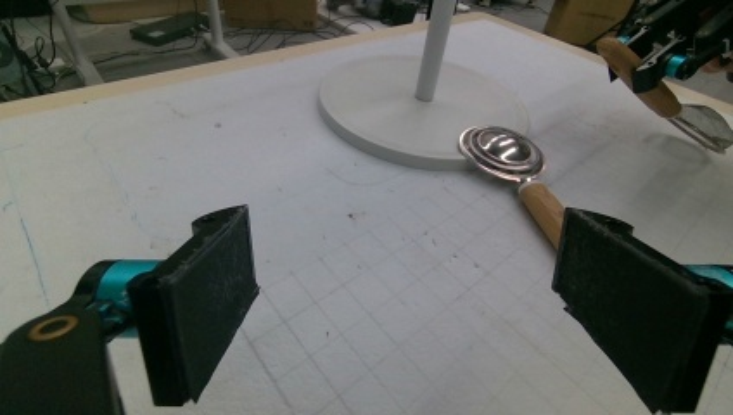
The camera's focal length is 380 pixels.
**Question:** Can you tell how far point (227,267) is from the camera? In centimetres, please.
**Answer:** 8.3 cm

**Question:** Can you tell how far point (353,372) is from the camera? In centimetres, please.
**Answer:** 18.3 cm

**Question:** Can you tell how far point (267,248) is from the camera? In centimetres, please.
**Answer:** 23.3 cm

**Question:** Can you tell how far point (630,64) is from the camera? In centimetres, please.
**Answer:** 29.6 cm

